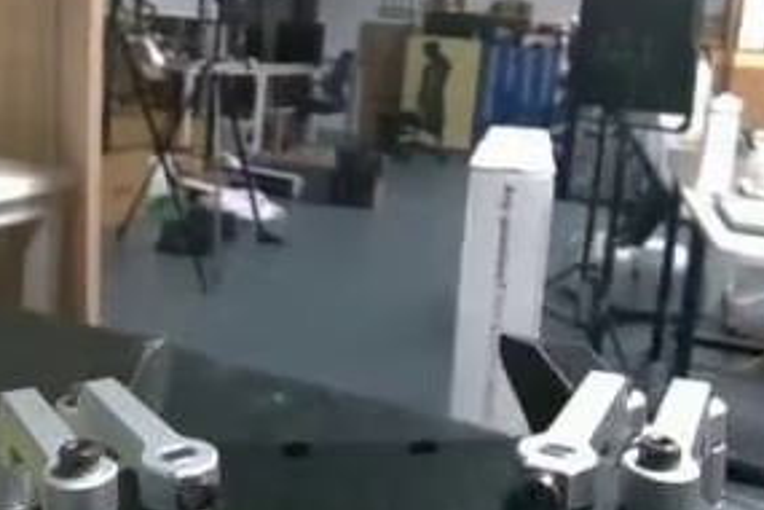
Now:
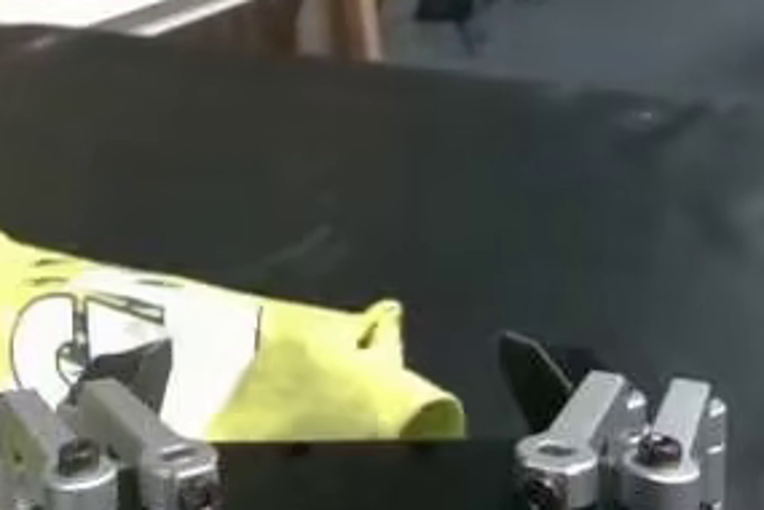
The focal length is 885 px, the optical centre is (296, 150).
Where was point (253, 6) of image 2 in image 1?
out of view
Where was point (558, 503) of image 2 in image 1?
on the gripper
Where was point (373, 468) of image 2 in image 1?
on the gripper
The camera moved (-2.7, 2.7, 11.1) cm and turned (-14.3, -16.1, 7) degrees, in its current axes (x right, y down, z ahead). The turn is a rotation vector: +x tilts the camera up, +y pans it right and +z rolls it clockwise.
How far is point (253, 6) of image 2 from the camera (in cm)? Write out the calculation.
In image 1: out of view, so can't triangulate
Depth by eye ≈ 135.4 cm
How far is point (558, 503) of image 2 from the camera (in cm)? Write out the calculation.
In image 1: it moves with the camera, so can't triangulate
Depth by eye ≈ 14.0 cm
